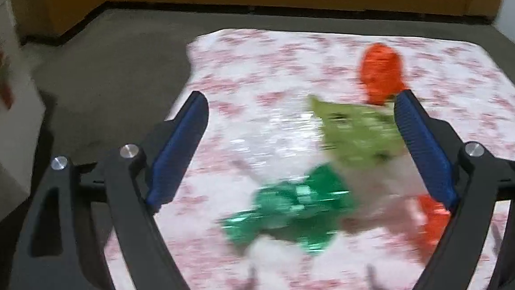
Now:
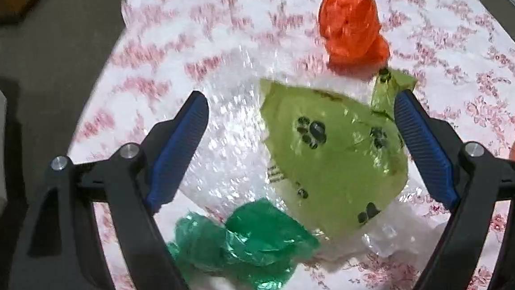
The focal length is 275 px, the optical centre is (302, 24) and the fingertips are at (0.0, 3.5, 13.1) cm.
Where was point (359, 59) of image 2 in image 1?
[387, 98]
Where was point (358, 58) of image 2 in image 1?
[387, 97]
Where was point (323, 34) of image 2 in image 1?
[362, 80]
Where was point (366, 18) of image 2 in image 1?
[394, 68]
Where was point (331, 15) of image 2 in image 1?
[368, 66]
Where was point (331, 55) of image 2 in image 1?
[368, 95]
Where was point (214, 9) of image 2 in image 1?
[277, 57]
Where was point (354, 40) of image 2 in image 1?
[384, 84]
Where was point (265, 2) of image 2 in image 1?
[317, 55]
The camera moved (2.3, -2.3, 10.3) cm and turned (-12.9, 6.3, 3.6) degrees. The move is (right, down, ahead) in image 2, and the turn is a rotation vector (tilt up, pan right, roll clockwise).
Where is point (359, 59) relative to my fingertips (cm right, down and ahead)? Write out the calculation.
Same point in image 1: (387, 98)
Lens distortion: too large to triangulate
Depth by eye ~ 26.6 cm
Right of the camera = (x - centre x) * depth / focal length = (359 - 302) * 26.6 / 275 = 5.5 cm
Down from the camera = (y - centre y) * depth / focal length = (59 - 24) * 26.6 / 275 = 3.4 cm
Offset = (right, down, depth) - fingertips = (5.5, 3.4, 26.6) - (0.0, 3.5, 13.1) = (5.5, -0.1, 13.5) cm
Between the fingers? no
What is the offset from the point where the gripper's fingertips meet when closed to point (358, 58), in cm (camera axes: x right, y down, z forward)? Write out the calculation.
Same point in image 1: (387, 97)
Lens distortion: too large to triangulate
Depth by eye ~ 26.5 cm
Right of the camera ~ 5.5 cm
Down from the camera ~ 3.4 cm
Offset = (right, down, depth) - fingertips = (5.5, 3.4, 26.5) - (0.0, 3.5, 13.1) = (5.5, -0.1, 13.4) cm
Between the fingers? no
